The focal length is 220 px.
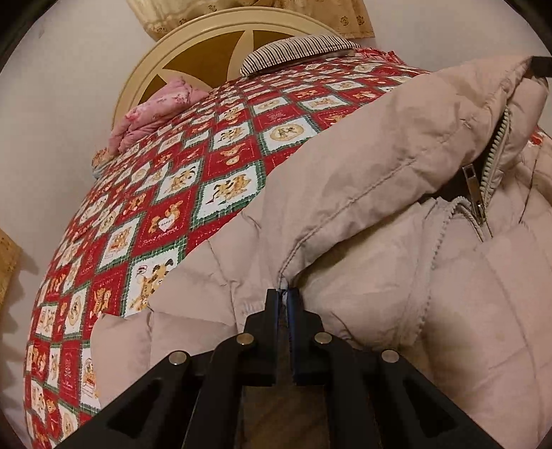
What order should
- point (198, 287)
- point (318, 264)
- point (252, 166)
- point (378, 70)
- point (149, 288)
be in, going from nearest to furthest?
point (318, 264) → point (198, 287) → point (149, 288) → point (252, 166) → point (378, 70)

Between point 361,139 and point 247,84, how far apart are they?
36.96 inches

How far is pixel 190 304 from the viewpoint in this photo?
121mm

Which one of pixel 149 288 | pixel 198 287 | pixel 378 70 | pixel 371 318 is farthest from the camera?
pixel 378 70

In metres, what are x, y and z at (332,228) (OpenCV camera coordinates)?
(0.027, 0.002, 0.103)

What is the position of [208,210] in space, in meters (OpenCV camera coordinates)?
(-0.073, -0.015, 0.230)

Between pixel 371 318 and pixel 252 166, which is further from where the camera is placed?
pixel 252 166

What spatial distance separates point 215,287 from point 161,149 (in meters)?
0.541

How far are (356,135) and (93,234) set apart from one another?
494 millimetres

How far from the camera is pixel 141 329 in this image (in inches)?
3.84

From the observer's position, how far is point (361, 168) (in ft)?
0.332

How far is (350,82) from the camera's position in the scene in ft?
1.454

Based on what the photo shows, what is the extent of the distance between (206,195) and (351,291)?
0.211 m

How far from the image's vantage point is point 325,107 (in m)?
0.347

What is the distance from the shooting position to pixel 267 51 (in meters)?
0.847

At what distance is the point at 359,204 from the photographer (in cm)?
10.0

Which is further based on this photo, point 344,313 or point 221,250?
point 221,250

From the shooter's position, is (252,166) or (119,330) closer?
(119,330)

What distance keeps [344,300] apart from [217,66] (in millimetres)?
1492

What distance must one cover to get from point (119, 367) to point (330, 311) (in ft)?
0.400

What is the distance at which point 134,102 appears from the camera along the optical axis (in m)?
1.099

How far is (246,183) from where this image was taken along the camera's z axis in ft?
0.810

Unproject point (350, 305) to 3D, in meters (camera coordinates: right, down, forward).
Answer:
(0.034, 0.037, 0.092)
